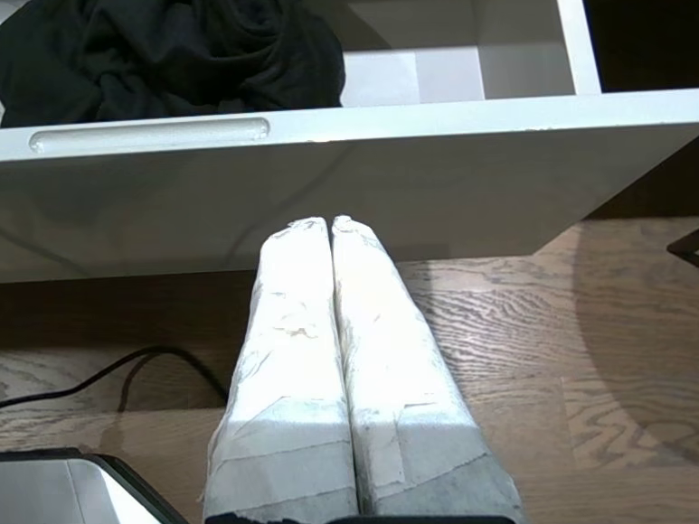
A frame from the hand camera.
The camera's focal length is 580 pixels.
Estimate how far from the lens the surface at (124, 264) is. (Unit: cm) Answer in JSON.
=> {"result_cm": 45.2}
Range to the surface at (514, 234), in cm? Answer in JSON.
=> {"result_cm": 46.2}
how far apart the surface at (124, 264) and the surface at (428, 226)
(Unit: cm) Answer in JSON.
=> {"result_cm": 24.0}
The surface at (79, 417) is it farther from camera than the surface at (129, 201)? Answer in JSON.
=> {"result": true}
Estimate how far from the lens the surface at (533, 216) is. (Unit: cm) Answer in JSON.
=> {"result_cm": 42.2}
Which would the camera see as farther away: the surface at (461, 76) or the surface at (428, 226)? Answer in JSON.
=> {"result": "surface at (461, 76)"}
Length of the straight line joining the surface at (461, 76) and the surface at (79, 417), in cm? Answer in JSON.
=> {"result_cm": 66.2}
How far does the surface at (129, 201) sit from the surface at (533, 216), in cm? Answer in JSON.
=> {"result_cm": 27.1}
